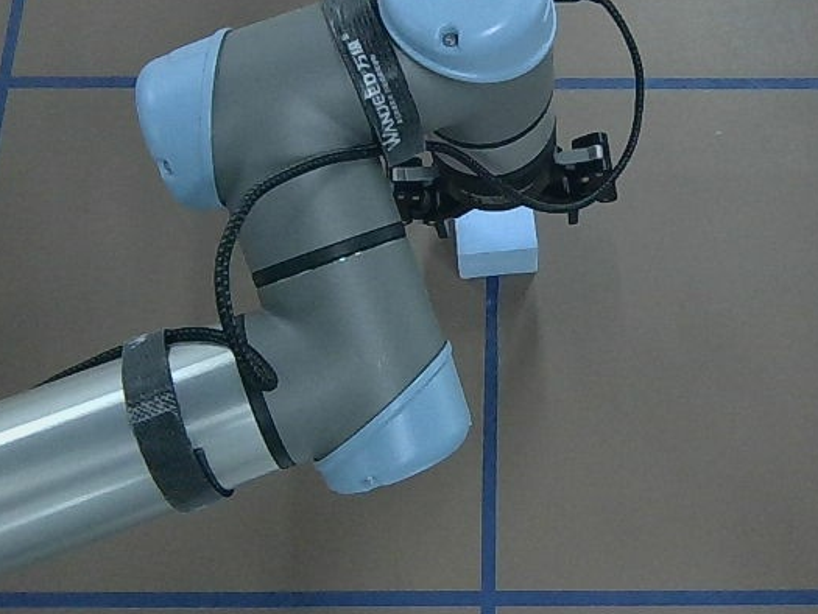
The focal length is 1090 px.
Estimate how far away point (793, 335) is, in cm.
82.7
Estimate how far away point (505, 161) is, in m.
0.590
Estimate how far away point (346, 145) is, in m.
0.493
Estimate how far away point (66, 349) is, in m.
0.819
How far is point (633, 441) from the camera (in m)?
0.795
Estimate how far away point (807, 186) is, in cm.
86.6
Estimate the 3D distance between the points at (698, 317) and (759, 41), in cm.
25.0
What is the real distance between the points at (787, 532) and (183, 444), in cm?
47.2
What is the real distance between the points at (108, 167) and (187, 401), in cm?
45.2
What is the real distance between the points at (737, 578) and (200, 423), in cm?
44.3
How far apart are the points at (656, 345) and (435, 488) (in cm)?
19.5
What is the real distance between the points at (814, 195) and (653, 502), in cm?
27.4
